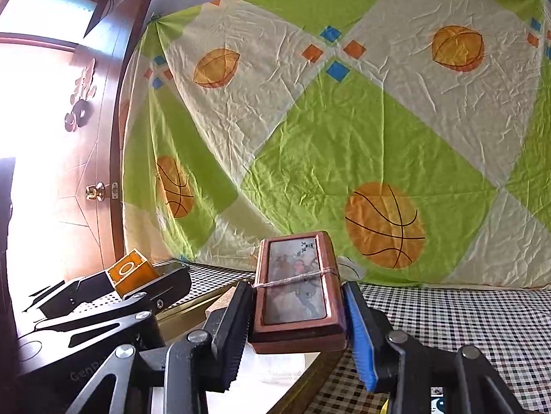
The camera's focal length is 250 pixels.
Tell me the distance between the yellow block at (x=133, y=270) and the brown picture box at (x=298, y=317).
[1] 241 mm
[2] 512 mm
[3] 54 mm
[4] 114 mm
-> 4
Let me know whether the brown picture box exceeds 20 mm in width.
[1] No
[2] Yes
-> 2
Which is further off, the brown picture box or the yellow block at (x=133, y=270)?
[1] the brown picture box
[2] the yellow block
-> 2
